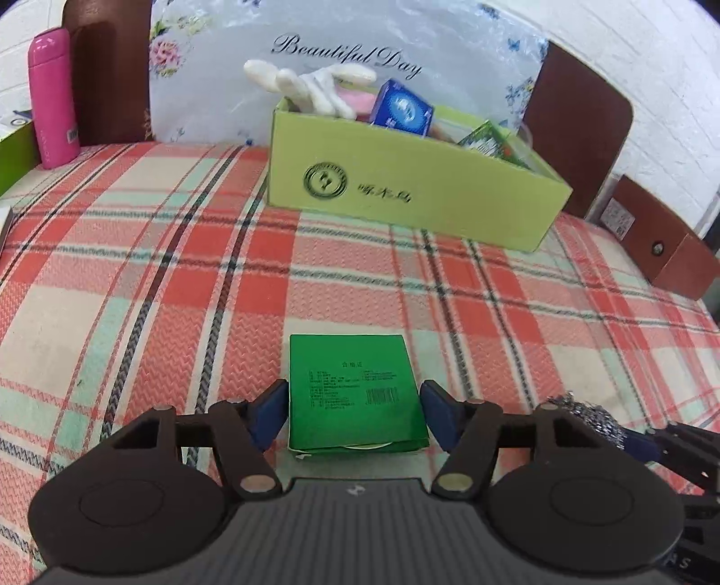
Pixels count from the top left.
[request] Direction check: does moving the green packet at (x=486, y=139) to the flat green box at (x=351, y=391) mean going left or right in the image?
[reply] left
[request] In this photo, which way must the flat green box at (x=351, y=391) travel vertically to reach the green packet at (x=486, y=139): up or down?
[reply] up
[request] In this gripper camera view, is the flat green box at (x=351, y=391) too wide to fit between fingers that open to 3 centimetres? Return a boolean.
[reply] True
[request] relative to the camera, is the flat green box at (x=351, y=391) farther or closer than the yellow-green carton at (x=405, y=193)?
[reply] closer
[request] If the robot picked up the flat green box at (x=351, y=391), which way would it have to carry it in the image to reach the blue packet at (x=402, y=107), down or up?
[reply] up
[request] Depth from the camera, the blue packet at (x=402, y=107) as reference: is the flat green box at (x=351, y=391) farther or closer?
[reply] closer
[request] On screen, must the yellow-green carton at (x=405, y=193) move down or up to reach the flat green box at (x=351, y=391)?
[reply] down
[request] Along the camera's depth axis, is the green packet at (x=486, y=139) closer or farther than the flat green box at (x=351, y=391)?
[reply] farther
